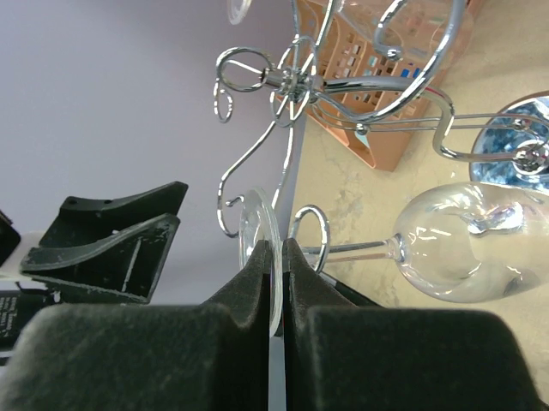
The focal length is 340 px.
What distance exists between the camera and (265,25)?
74.9 cm

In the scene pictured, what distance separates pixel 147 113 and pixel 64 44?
0.178 m

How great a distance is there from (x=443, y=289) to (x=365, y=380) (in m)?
0.167

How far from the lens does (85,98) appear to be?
2.096 feet

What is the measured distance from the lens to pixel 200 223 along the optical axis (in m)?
0.787

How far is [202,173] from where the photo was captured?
762mm

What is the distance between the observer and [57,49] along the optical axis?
0.604 meters

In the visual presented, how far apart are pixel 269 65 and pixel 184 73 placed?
0.575 m

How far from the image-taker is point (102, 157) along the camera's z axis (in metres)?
0.675

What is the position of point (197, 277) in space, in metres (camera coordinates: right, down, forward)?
(-0.200, 0.165, 0.817)

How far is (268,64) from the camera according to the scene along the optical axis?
0.649ft

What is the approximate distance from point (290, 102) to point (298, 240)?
1.951 feet

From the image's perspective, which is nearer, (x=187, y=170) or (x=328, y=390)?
(x=328, y=390)

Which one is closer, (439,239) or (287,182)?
(439,239)

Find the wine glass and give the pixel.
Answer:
(455,248)

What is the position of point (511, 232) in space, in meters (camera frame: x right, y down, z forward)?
(0.117, 0.011, 0.168)

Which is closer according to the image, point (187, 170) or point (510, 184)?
point (510, 184)

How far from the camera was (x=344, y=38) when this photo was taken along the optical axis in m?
0.628
